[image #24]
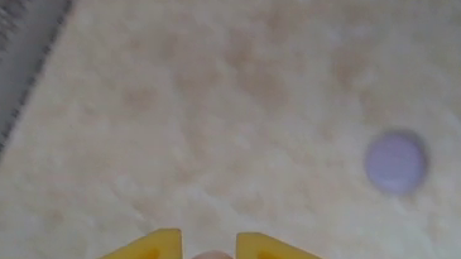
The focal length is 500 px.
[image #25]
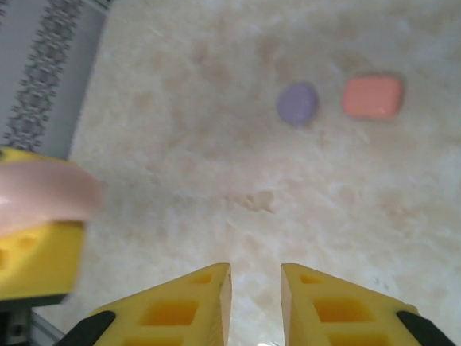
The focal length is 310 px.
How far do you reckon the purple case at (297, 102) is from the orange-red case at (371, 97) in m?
0.09 m.

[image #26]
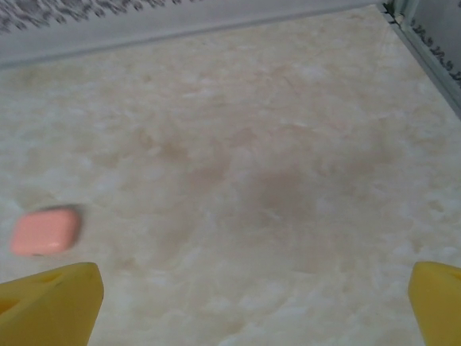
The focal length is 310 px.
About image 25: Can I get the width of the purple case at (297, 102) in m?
0.05 m.

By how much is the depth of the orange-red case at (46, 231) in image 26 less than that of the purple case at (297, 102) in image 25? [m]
0.08 m.

